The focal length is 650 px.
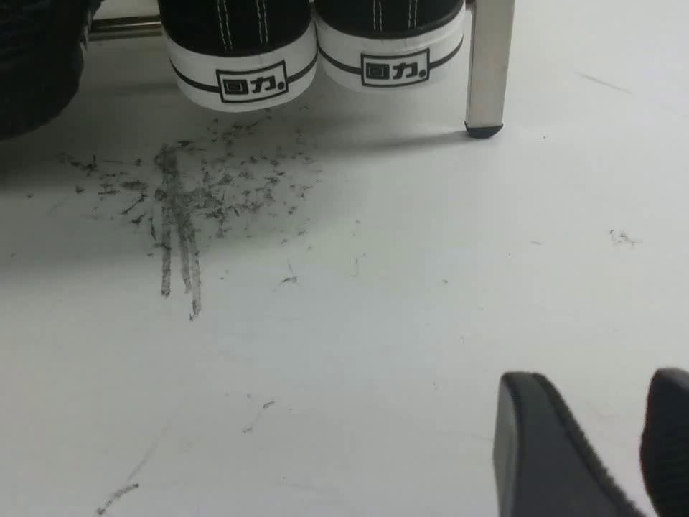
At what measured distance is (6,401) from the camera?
0.27m

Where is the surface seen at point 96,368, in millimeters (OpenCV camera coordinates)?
(-107, 48, 279)

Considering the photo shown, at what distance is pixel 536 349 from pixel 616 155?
0.15 m

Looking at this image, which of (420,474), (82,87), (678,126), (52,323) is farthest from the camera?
(82,87)

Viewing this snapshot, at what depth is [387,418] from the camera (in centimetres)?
25.4

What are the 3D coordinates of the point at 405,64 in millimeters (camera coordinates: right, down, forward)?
(27, -86, 291)

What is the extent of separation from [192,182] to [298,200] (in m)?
0.07

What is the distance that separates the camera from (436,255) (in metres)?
0.32

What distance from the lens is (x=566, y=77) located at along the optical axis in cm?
43.6

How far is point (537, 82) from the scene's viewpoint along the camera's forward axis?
433mm

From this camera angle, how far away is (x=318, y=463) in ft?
0.79

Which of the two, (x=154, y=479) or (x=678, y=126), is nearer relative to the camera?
(x=154, y=479)

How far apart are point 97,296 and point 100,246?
0.04 meters

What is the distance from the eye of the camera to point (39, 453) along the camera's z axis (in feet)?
0.82

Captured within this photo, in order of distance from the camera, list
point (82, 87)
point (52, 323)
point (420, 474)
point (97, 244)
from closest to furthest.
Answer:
point (420, 474) → point (52, 323) → point (97, 244) → point (82, 87)

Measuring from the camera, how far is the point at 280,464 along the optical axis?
9.54 inches

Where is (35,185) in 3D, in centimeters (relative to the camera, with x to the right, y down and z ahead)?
(-18.1, -4.3, 38.2)

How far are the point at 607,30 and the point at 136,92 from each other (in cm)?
34.1

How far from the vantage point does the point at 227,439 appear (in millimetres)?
251

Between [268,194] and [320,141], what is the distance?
0.191 feet

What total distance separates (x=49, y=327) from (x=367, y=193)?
173 millimetres

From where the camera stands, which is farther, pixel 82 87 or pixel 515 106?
pixel 82 87

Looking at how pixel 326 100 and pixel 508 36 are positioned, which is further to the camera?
pixel 326 100
